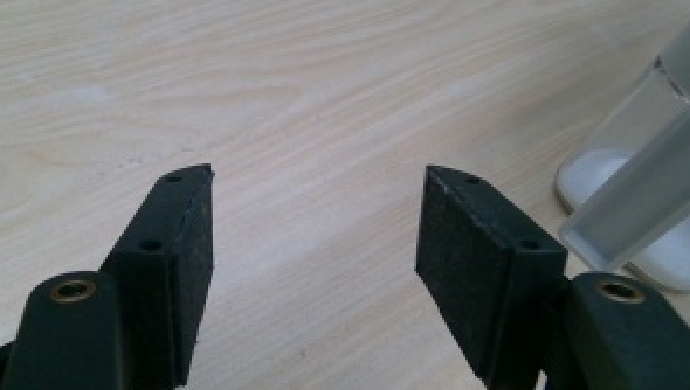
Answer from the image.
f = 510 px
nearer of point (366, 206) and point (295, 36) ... Point (366, 206)
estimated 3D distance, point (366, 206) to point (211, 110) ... 3.1 inches
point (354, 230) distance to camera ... 7.8 inches
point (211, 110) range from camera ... 8.6 inches
